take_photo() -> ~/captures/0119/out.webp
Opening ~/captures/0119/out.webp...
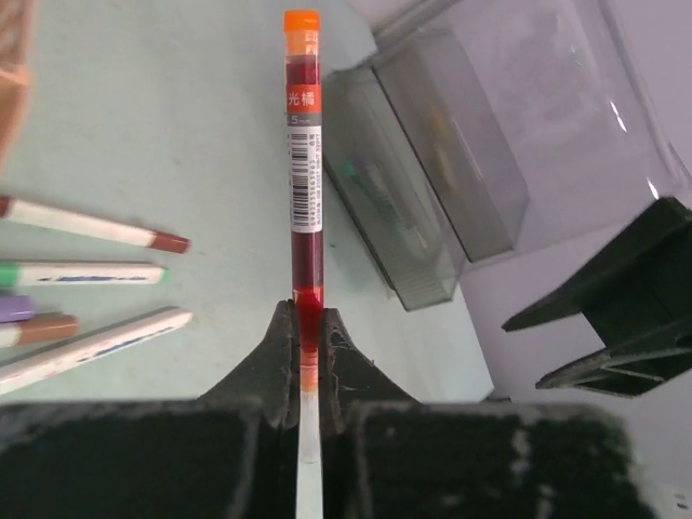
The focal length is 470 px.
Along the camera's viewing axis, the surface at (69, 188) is 28 cm out.
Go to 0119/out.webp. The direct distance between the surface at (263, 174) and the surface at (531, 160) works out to 37 cm.
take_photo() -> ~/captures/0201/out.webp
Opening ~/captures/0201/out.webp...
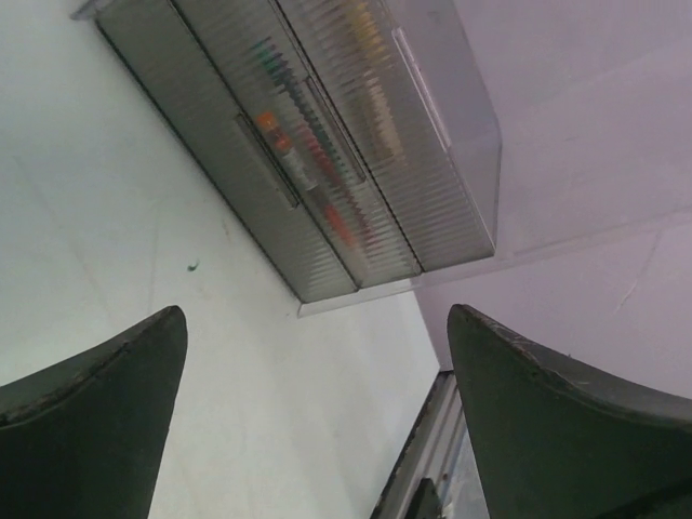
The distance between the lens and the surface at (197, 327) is 28 cm.
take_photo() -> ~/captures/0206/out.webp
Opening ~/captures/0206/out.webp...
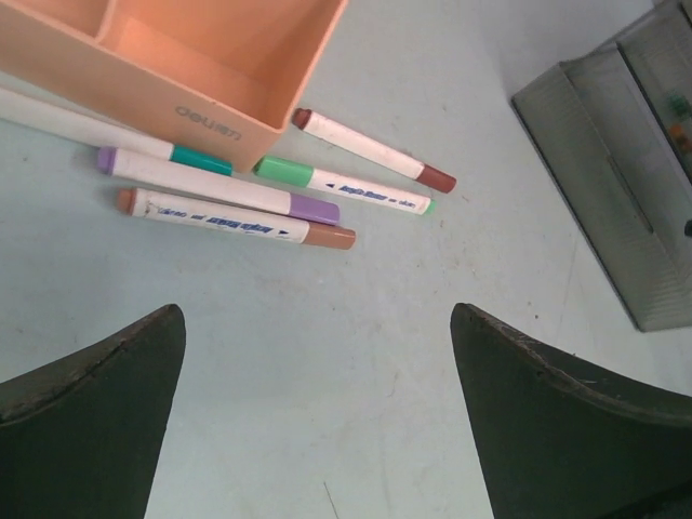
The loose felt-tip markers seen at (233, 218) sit 22 cm from the camera.
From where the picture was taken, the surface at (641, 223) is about 38 cm away.
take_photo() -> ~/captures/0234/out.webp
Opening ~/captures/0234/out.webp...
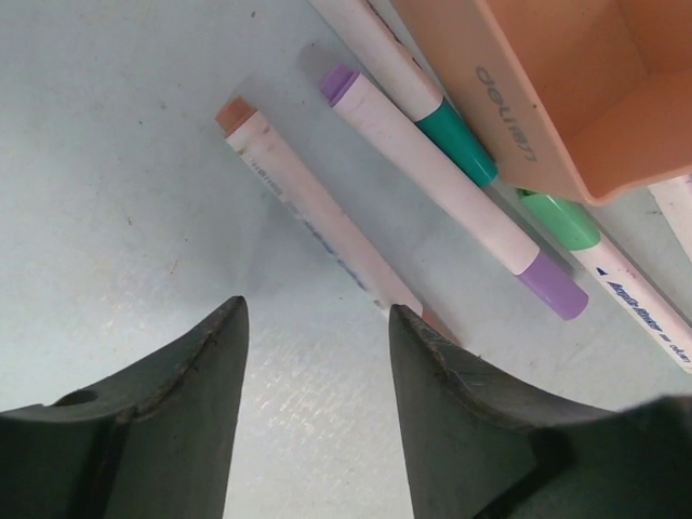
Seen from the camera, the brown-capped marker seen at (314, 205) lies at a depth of 15 cm.
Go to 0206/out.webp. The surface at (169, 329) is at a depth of 13 cm.
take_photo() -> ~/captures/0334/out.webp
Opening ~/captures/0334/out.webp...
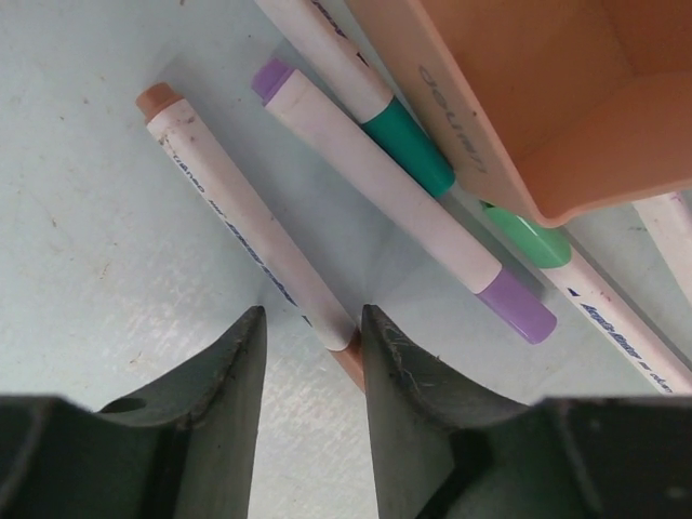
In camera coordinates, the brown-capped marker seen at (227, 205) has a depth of 13 cm.
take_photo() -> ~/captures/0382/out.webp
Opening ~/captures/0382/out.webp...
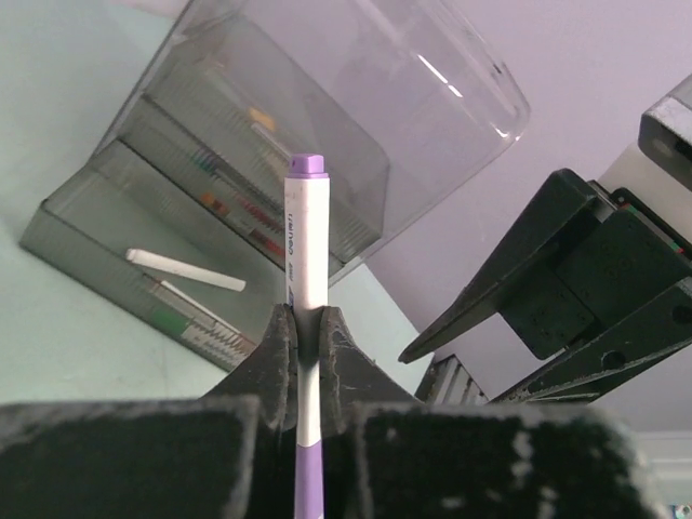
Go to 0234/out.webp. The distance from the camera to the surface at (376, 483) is 19 cm.
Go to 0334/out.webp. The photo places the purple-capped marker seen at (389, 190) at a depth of 13 cm.
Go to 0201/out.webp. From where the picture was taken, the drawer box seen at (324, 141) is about 28 cm away.
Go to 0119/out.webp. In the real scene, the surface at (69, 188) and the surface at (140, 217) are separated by 5 cm, point to point.
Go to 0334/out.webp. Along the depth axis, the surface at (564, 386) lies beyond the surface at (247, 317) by 5 cm.
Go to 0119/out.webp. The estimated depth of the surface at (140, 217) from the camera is 31 cm.
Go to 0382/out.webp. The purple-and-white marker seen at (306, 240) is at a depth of 13 cm.
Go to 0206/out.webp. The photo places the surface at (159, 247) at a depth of 21 cm.
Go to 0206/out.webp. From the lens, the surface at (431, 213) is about 32 cm away.
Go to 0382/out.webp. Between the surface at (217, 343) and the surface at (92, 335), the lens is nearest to the surface at (92, 335).
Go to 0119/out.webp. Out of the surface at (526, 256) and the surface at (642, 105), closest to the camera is the surface at (642, 105).
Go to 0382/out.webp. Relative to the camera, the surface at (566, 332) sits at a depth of 25 cm.
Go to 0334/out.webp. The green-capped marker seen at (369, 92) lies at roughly 12 cm from the camera.
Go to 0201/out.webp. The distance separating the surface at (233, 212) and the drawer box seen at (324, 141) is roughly 10 cm.
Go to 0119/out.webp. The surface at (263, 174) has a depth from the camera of 45 cm.
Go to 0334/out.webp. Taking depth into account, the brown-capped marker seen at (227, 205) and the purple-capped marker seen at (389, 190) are 5 cm apart.
